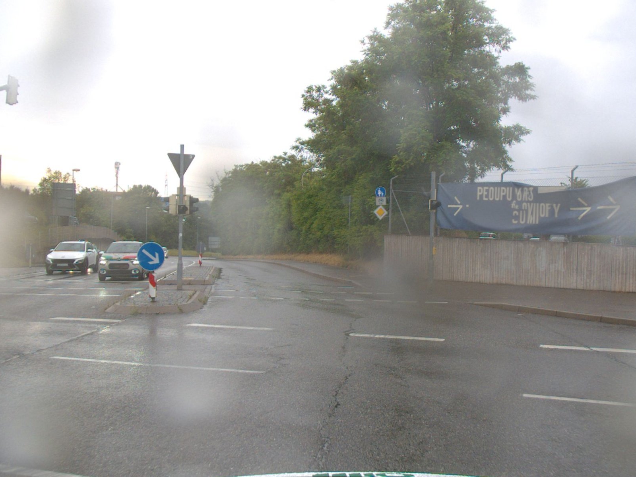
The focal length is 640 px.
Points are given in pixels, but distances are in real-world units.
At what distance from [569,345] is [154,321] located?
711cm

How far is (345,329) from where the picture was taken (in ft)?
35.8

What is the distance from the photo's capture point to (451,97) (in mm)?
24694

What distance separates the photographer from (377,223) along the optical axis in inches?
1154

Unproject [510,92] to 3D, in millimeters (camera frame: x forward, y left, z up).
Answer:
(26662, -8042, 5836)

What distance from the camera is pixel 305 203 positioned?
51.1 metres

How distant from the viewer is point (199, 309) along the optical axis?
1414 centimetres

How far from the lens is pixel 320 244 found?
46268mm

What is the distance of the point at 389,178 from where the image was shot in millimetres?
29152

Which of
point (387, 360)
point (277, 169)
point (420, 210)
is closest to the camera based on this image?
point (387, 360)

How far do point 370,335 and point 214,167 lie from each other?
232 inches

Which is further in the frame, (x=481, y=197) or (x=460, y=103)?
(x=460, y=103)

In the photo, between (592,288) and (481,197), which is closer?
(592,288)

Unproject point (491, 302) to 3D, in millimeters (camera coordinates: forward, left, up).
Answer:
(14735, -4000, -1403)

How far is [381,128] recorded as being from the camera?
28723 mm

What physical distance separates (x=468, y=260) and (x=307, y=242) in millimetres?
28162

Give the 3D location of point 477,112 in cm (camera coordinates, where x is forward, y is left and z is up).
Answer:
(2468, -617, 465)

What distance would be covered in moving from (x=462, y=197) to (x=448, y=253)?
73.5 inches

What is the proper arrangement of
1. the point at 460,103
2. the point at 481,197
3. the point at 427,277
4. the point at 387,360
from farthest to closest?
the point at 460,103 > the point at 427,277 > the point at 481,197 > the point at 387,360

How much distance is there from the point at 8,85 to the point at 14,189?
60551mm

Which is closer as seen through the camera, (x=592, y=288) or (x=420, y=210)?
(x=592, y=288)

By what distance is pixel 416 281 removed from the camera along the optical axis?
21570 millimetres

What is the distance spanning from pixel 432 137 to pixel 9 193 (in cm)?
6391
